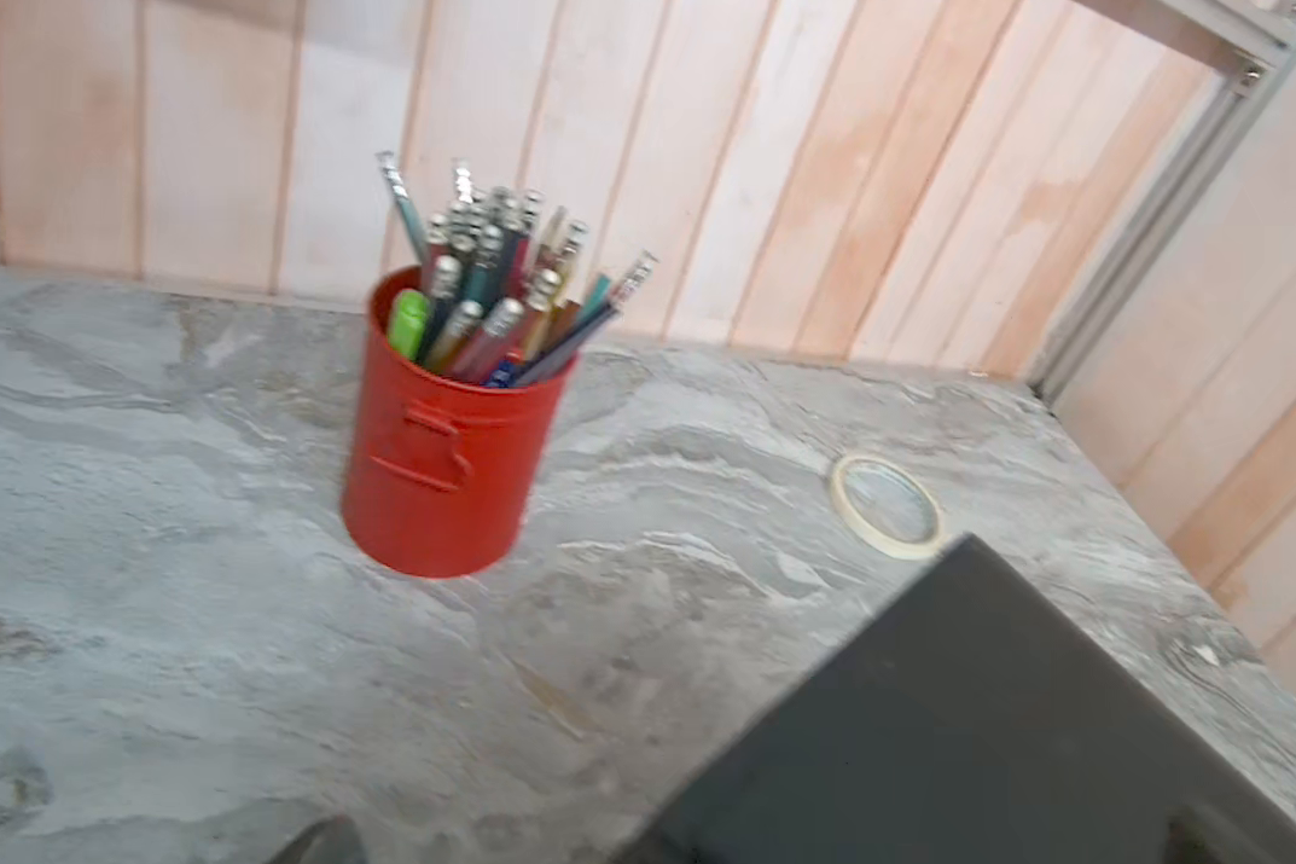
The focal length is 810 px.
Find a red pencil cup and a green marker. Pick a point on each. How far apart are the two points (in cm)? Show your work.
Red pencil cup: at (445, 442), depth ≈ 35.4 cm
Green marker: at (412, 306), depth ≈ 32.8 cm
Offset across the image ≈ 5.3 cm
Depth offset = 35.4 − 32.8 = 2.6 cm
Total distance = √(offset across the image² + depth offset²) = √(5.3² + 2.6²) = 5.9 cm
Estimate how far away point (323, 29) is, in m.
0.46
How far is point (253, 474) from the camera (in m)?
0.41
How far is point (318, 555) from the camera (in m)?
0.39
